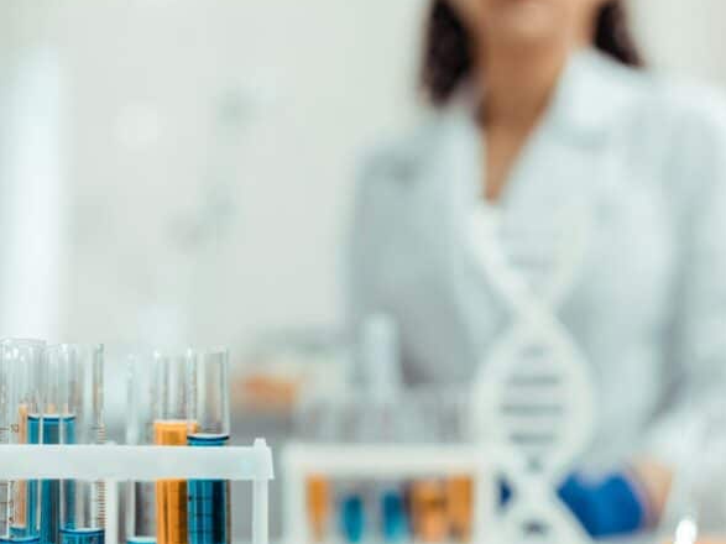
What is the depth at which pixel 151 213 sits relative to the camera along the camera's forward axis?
3.79 m

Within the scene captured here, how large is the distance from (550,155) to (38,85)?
6.28 feet

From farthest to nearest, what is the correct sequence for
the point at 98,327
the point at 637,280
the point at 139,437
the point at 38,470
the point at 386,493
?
the point at 98,327, the point at 637,280, the point at 386,493, the point at 139,437, the point at 38,470

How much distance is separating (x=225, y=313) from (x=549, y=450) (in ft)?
8.16

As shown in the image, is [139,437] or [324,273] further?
[324,273]

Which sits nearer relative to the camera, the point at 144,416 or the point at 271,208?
the point at 144,416

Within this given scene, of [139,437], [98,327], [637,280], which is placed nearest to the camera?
[139,437]

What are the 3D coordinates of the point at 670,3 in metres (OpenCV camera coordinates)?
(0.96, -0.84, 4.71)

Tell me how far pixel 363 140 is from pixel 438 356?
6.45ft

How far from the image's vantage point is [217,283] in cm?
388

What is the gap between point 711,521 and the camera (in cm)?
114

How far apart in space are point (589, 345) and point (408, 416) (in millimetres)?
1179

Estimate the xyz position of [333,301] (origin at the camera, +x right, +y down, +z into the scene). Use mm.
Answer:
(-82, 80, 4090)

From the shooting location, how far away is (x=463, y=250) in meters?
2.24

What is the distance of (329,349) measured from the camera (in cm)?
399

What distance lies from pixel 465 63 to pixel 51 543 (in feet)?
6.47

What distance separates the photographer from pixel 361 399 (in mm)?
1278

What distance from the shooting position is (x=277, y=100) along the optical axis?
4.05 m

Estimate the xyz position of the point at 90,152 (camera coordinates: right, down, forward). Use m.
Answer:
(-0.69, -0.30, 3.71)

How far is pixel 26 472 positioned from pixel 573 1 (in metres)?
2.04

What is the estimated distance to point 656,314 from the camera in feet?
7.88

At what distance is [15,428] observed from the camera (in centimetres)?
65
